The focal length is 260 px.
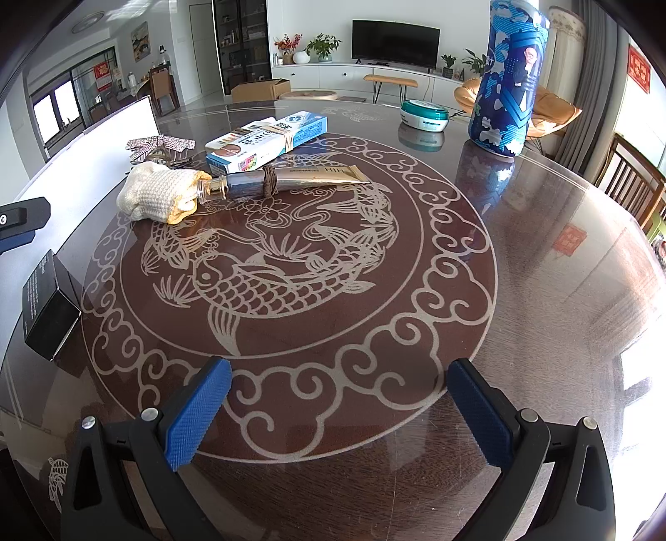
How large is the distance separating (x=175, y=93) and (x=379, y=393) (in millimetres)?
4960

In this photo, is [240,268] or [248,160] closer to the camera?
[240,268]

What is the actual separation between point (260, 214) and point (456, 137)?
30.7 centimetres

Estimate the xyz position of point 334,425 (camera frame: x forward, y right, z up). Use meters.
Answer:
(0.099, -0.002, -0.063)

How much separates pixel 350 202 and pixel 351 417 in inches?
5.95

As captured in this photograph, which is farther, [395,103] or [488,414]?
[395,103]

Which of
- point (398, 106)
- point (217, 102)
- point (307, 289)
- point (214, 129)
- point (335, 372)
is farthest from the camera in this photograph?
point (217, 102)

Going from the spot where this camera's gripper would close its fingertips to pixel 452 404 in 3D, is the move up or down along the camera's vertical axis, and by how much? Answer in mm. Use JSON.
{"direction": "down", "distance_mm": 22}

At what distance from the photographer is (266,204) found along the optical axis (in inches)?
7.48

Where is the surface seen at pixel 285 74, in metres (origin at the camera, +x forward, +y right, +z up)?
(2.184, -0.624, 2.435)

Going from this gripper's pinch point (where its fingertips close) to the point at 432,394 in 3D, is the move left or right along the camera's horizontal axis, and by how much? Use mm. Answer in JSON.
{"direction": "right", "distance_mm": 43}

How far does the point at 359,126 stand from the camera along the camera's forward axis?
0.303 meters

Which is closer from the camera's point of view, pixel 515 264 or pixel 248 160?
pixel 515 264

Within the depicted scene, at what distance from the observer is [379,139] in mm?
273

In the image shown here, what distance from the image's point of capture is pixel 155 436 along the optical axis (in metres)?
0.050

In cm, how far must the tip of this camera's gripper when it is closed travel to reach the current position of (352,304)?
2.6

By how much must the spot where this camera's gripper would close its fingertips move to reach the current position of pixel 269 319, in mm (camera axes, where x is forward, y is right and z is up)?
(1, -38, 17)

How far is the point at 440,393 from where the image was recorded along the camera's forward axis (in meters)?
0.106

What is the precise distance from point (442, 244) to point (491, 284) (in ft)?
0.144

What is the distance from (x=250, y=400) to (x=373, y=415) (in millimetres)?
57

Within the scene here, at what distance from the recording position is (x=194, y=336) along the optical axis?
0.122 m

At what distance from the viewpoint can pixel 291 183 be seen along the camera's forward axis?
0.189 meters

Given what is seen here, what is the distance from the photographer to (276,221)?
177 millimetres

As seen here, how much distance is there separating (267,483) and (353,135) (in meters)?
0.340

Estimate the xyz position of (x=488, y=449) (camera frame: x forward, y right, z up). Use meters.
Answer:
(0.060, 0.051, -0.056)

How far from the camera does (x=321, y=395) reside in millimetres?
107

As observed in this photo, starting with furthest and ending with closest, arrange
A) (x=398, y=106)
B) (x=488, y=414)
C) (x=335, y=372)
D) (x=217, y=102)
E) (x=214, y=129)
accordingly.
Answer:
(x=217, y=102)
(x=398, y=106)
(x=214, y=129)
(x=335, y=372)
(x=488, y=414)
